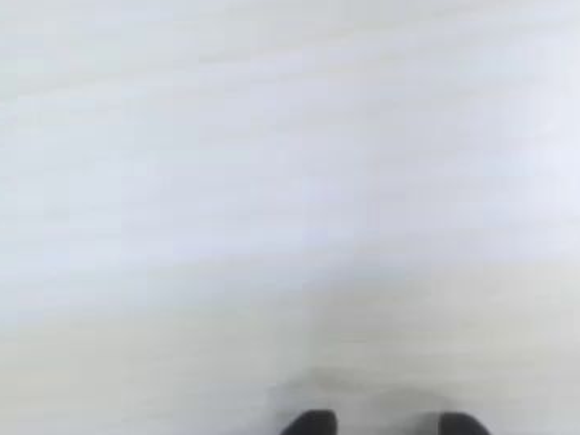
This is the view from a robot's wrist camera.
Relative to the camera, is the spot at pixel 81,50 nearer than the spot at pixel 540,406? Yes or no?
No

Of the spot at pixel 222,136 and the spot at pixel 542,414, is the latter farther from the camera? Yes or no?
No

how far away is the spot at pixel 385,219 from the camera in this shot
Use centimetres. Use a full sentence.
In camera coordinates, the spot at pixel 385,219 has a depth of 12.8 cm.

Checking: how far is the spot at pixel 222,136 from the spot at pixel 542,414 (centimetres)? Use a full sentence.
In the real scene, the spot at pixel 222,136 and the spot at pixel 542,414 are separated by 9.8 cm, point to point.

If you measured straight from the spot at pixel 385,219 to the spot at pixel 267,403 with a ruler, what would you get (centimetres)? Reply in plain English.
Straight-line distance, the spot at pixel 385,219 to the spot at pixel 267,403: 5.2 cm.

